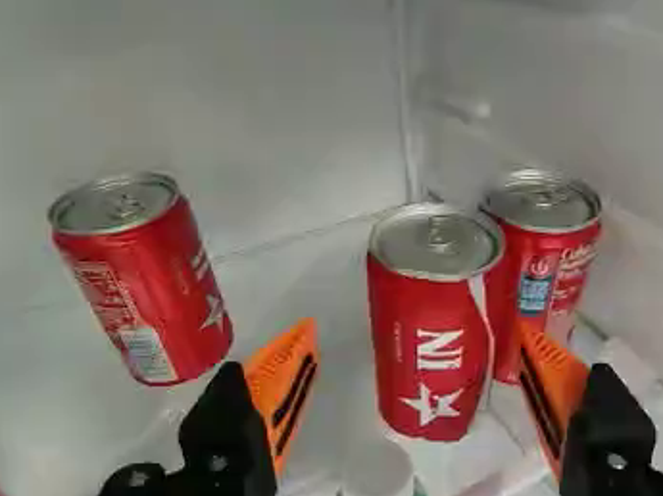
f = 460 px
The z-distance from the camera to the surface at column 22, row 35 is 12 in.
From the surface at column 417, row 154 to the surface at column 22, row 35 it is 11 in.
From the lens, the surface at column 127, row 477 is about 5 in away.
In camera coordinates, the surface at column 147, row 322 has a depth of 10 in.
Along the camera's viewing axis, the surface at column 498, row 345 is 8 in out.
